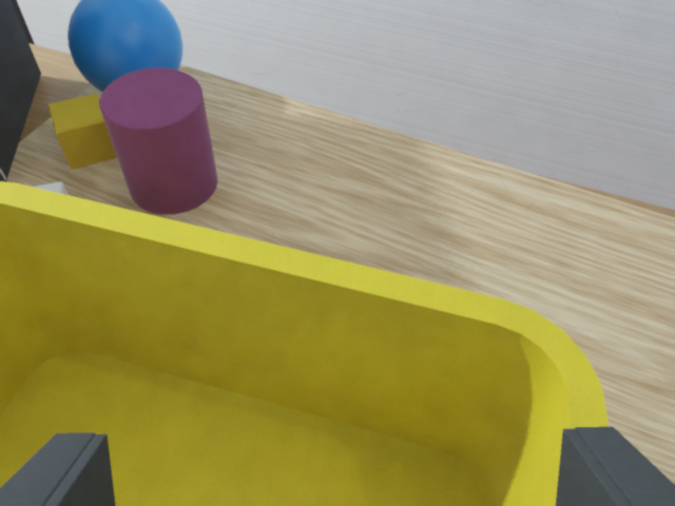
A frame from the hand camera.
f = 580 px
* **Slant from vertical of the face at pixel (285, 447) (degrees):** 90°
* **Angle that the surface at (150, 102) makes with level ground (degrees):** 0°
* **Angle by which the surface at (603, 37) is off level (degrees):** 90°
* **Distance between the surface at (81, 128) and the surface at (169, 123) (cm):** 6.5 cm
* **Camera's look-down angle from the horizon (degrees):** 51°
